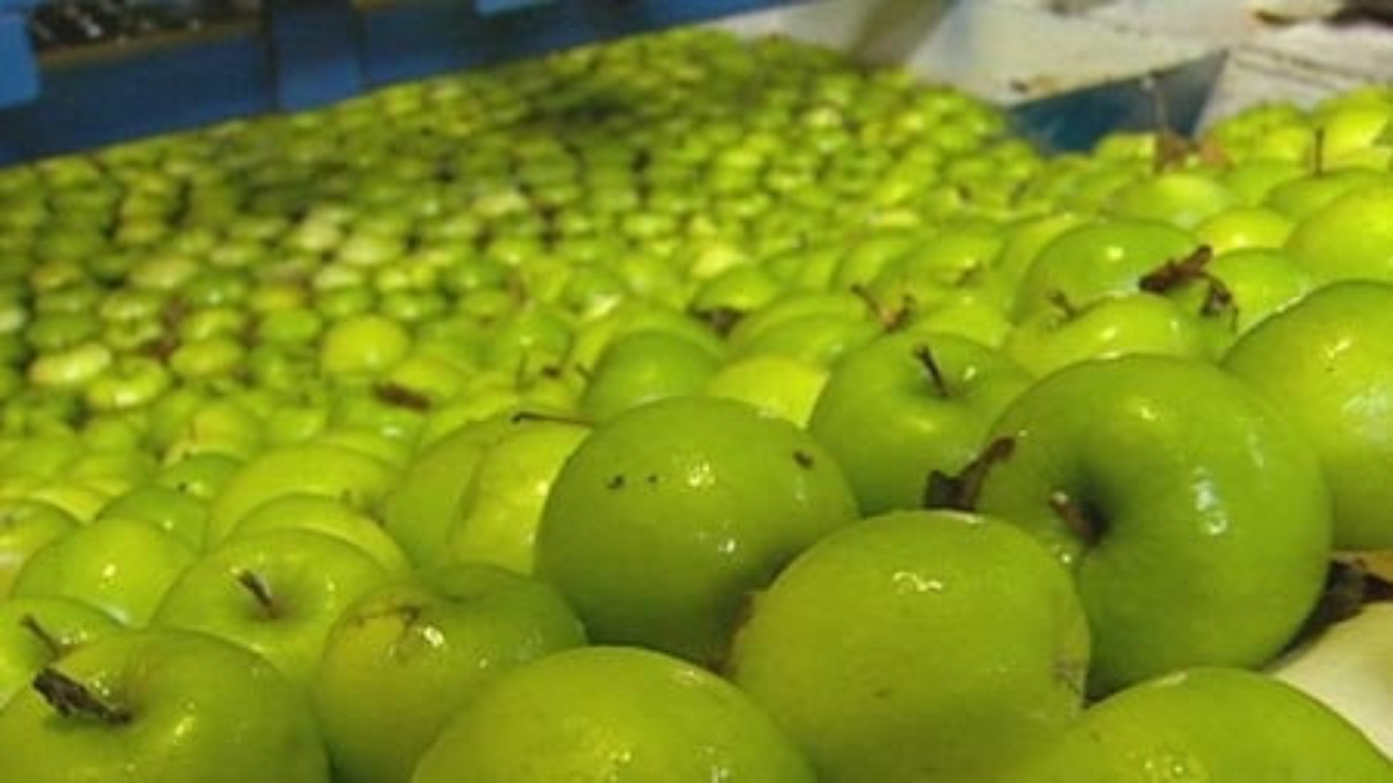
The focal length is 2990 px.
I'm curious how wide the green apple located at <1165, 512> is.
Around 79 millimetres.
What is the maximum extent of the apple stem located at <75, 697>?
Around 21 millimetres.
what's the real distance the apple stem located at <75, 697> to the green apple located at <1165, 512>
Around 234 millimetres.
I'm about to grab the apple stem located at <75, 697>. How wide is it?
Around 6 millimetres.
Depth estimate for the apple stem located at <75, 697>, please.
Around 602 millimetres.
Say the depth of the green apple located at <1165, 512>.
Around 648 millimetres.
